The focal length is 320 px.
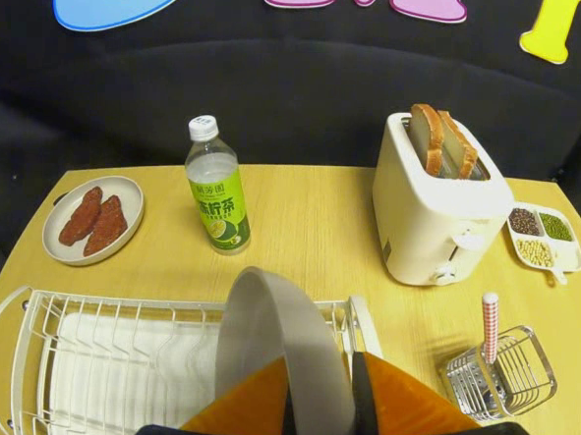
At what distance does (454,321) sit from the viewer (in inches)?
14.03

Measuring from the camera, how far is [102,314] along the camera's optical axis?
362 mm

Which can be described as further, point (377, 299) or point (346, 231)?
point (346, 231)

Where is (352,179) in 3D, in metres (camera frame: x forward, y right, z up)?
(0.577, 0.112, 0.081)

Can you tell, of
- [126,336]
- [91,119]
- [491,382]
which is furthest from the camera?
[91,119]

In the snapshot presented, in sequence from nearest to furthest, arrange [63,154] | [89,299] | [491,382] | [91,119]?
[491,382] < [89,299] < [91,119] < [63,154]

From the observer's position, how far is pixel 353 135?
0.62 metres

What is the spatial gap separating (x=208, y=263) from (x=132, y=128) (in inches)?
15.06

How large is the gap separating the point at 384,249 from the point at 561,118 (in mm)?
653

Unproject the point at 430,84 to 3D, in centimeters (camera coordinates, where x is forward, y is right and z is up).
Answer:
(52.4, 25.5, 29.5)

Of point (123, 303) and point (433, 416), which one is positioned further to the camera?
point (123, 303)

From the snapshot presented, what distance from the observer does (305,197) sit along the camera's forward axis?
0.54 meters

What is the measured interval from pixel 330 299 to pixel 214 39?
1.642ft

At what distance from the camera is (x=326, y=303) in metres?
0.31

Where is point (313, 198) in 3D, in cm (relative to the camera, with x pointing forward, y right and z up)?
(53.6, 3.7, 3.6)

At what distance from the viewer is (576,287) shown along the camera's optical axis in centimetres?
36.0

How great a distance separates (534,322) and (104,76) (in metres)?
0.86

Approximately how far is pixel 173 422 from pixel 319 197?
44.0 centimetres

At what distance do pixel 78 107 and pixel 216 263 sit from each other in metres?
0.49

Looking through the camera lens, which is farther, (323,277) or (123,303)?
(323,277)

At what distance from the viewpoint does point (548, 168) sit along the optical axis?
69.0 cm

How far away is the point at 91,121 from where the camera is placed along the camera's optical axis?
56.1 centimetres

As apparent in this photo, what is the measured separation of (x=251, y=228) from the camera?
49.1 cm
